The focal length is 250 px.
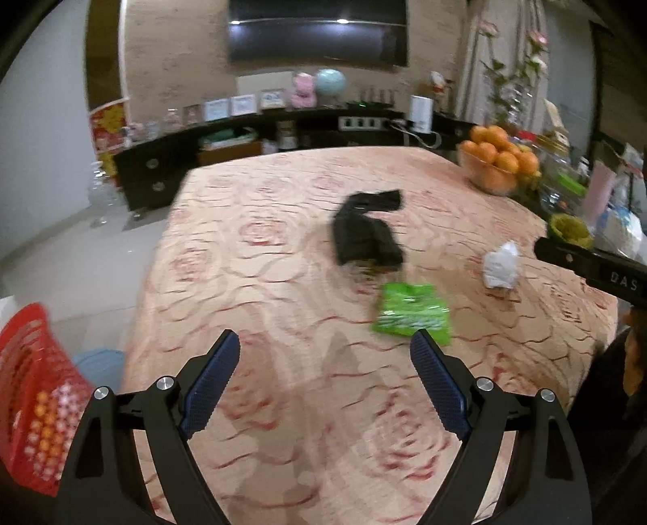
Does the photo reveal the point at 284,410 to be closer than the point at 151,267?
Yes

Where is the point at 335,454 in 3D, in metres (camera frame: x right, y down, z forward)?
(0.007, 0.110, 0.119)

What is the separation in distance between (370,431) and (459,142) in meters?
1.864

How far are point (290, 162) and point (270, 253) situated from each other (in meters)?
0.332

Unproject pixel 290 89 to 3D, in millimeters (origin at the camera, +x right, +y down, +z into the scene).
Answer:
(-186, -995, 1114)

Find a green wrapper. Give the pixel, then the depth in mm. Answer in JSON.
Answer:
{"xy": [413, 315], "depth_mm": 173}

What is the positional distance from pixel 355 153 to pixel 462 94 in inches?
71.05

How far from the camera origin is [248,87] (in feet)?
4.124

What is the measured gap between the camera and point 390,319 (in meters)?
0.181

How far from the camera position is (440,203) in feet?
1.207

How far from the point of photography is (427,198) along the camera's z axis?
1.244 ft

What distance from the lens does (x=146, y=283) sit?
22.7 centimetres

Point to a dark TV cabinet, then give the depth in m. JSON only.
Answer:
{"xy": [247, 123], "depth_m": 1.127}

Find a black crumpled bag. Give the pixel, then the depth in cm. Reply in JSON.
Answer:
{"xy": [366, 234], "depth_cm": 21.7}

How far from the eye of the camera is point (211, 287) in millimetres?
225

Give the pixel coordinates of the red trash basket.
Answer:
[28,396]

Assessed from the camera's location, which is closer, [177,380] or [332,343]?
[177,380]

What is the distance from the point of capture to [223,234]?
297 mm

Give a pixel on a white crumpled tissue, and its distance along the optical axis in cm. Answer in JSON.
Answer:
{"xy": [502, 265], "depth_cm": 21.5}

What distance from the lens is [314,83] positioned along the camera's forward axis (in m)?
1.069

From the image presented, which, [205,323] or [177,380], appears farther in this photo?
[205,323]

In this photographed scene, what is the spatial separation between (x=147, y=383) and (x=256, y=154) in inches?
52.80
